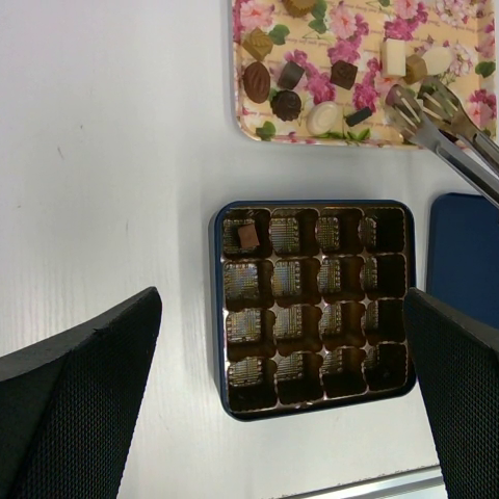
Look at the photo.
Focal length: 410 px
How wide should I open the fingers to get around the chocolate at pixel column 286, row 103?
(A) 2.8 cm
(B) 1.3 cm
(A)
